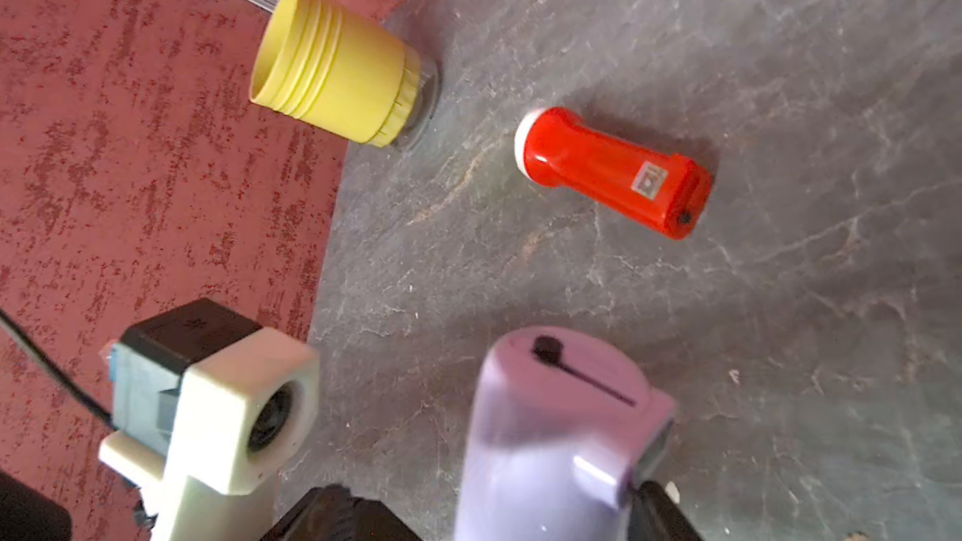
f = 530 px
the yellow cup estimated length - 171 millimeters
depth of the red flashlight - 283 millimeters
